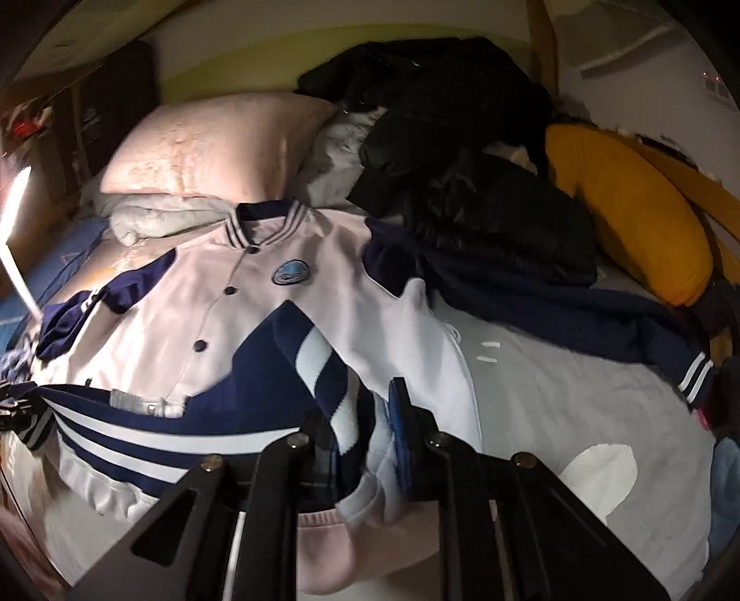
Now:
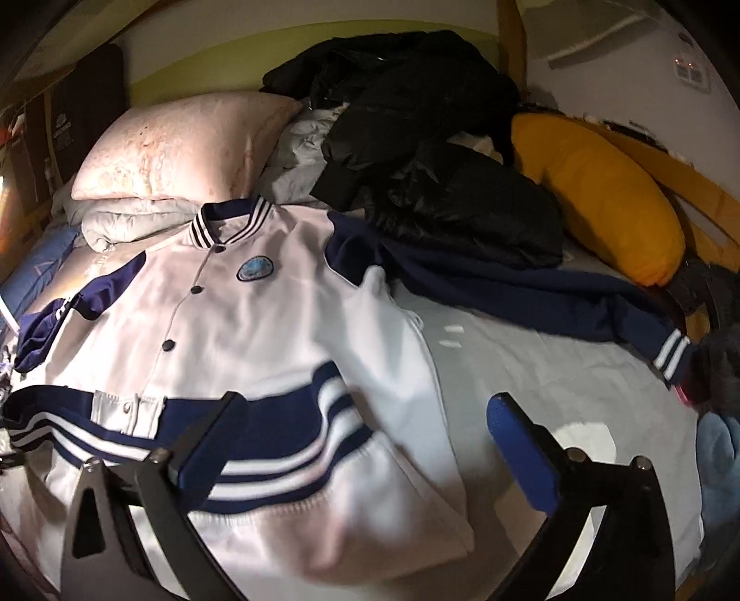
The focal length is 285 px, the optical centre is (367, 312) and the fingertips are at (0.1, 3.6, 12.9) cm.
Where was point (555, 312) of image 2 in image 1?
[587, 331]
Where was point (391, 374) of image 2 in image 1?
[430, 388]
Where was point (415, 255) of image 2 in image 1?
[454, 267]
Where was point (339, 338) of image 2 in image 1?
[378, 349]
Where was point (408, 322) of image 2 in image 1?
[447, 336]
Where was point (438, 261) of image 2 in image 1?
[476, 274]
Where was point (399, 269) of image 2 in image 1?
[438, 280]
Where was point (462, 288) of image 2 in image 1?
[499, 303]
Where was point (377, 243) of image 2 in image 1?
[417, 253]
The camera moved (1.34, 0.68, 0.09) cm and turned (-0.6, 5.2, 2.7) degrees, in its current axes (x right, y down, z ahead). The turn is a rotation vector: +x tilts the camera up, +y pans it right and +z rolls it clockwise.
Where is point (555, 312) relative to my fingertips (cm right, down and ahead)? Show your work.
Match in image 1: (587, 331)
Lens distortion: too large to triangulate
Estimated depth: about 26.1 cm
Right of the camera: about 20.5 cm
Down from the camera: about 0.0 cm
From the fingertips = (right, down, depth) - fingertips = (20.5, 0.0, 26.1) - (0.1, 3.6, 12.9) = (20.4, -3.6, 13.2) cm
Between the fingers? no
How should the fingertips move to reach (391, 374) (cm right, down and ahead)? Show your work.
Match in image 1: (430, 388)
Lens distortion: too large to triangulate
Estimated depth: about 22.4 cm
Right of the camera: about 2.0 cm
Down from the camera: about 5.0 cm
From the fingertips = (right, down, depth) - fingertips = (2.0, 5.0, 22.4) - (0.1, 3.6, 12.9) = (1.9, 1.4, 9.5) cm
Between the fingers? no
